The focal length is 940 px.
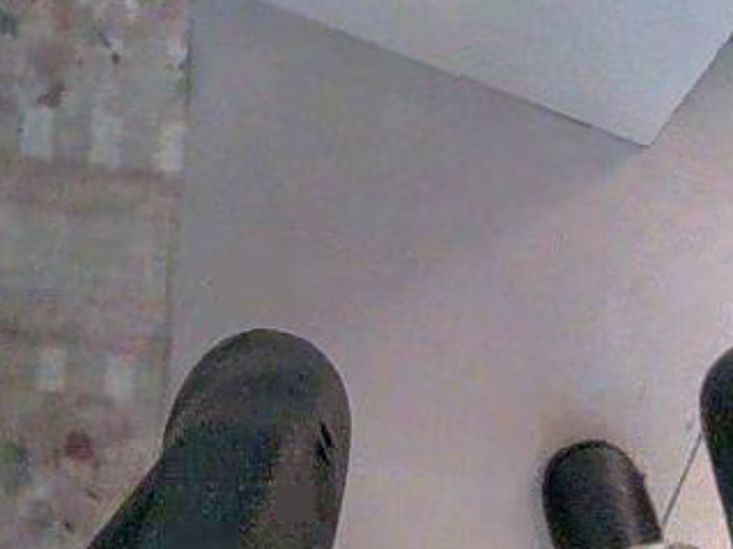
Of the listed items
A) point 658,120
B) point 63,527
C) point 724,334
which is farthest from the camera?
point 63,527

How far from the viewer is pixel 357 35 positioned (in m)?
0.639

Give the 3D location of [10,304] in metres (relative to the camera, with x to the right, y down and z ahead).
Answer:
(-0.246, 0.022, 0.680)

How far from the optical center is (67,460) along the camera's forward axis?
0.667m

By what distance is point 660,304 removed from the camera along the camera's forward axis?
23.76 inches

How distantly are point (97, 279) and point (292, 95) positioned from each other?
18.5cm

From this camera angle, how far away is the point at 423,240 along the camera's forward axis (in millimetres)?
633

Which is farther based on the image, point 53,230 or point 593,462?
point 53,230

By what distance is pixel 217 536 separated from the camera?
66 millimetres

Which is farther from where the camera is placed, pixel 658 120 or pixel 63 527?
pixel 63 527

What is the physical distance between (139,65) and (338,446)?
613 mm

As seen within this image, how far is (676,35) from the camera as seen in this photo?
14.86 inches

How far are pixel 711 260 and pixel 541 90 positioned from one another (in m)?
0.160

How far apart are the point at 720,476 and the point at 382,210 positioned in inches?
21.32

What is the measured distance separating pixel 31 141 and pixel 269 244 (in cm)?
18.2

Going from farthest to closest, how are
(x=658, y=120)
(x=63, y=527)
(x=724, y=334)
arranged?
(x=63, y=527), (x=724, y=334), (x=658, y=120)

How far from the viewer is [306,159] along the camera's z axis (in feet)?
2.145

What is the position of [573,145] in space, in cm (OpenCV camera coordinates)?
(13.7, -8.5, 61.6)

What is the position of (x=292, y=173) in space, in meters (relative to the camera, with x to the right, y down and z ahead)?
(-0.049, -0.068, 0.656)

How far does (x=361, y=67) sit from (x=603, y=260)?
208 mm

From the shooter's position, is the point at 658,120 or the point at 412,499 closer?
the point at 658,120

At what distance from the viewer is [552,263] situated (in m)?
0.617

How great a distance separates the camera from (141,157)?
670 millimetres
